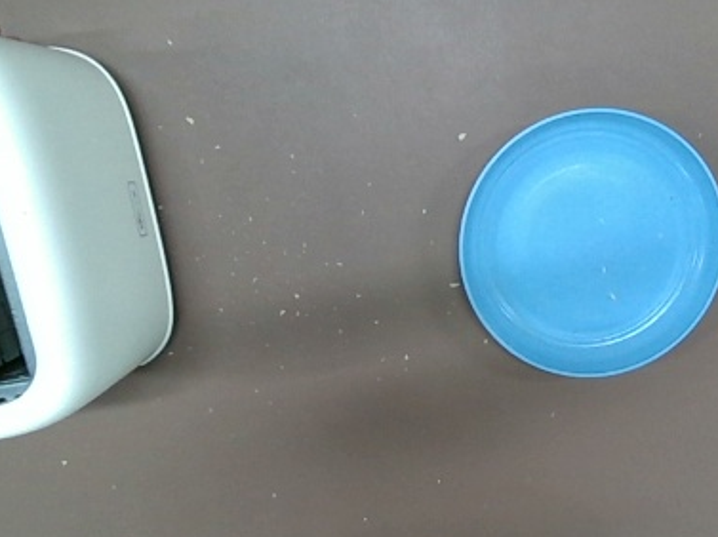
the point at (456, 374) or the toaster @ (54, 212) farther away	The point at (456, 374).
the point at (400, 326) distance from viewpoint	57.0 cm.
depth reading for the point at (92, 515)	61.8 cm.
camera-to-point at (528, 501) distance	58.6 cm.
